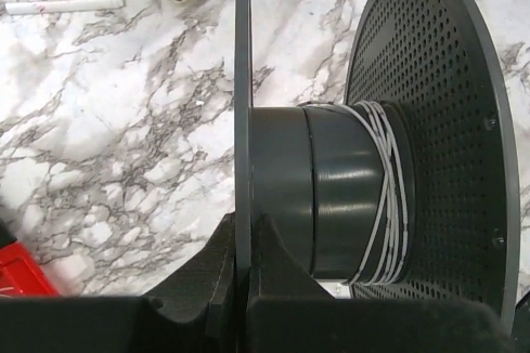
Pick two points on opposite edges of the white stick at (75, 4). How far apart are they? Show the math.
Physical span ~ 12.5 cm
Opposite edges: (6, 9), (124, 2)
Apparent span = sqrt((124 - 6)**2 + (9 - 2)**2) = 118 px
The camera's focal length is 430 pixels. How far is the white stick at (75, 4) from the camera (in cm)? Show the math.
Depth = focal length * physical span / apparent span = 430 * 12.5 / 118 = 45.6 cm
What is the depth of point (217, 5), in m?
0.48
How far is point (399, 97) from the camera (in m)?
0.18
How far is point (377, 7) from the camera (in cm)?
20.3
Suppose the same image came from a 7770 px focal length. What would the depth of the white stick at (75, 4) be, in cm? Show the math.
Depth = focal length * physical span / apparent span = 7770 * 12.5 / 118 = 823.1 cm
